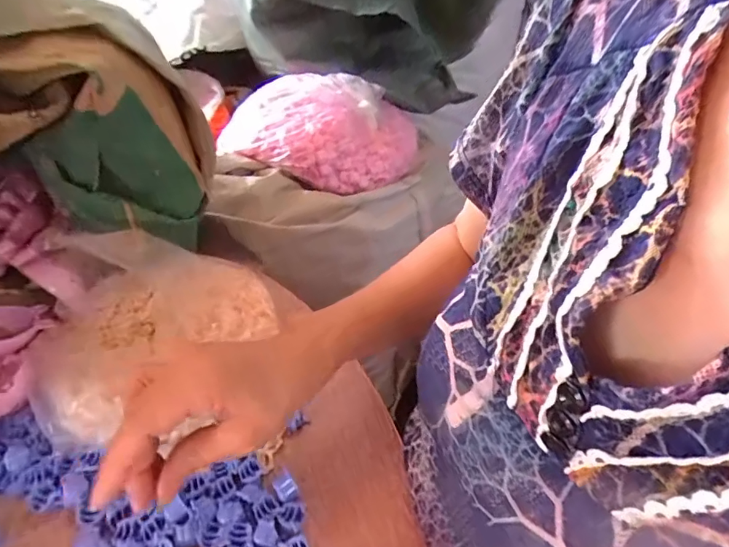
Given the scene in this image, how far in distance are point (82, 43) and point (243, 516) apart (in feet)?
1.13

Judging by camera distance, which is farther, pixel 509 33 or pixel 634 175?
pixel 509 33

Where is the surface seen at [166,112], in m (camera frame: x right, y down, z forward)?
(-0.174, -0.141, 0.412)

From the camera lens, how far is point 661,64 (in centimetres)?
17.4

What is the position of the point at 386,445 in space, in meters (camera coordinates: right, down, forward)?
(0.018, 0.140, 0.383)

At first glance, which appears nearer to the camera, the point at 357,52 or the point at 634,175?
the point at 634,175

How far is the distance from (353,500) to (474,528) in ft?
0.38

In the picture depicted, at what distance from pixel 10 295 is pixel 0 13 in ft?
0.81

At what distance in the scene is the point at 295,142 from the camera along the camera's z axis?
0.65 metres

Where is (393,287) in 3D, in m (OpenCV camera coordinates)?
(0.024, 0.012, 0.383)

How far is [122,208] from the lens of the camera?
0.43 m

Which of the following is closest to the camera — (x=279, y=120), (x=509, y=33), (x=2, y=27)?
(x=2, y=27)

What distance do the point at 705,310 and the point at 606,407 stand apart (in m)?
0.05

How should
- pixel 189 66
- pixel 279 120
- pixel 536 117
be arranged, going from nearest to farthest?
1. pixel 536 117
2. pixel 279 120
3. pixel 189 66

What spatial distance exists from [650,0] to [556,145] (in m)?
0.07

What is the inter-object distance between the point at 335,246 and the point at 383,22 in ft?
1.48

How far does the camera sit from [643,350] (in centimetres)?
17.9

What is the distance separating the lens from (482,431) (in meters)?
0.24

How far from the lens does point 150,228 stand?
18.48 inches

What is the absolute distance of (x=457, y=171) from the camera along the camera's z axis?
0.35 m

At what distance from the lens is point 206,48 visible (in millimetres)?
955

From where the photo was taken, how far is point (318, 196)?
0.65m

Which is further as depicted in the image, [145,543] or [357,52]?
[357,52]
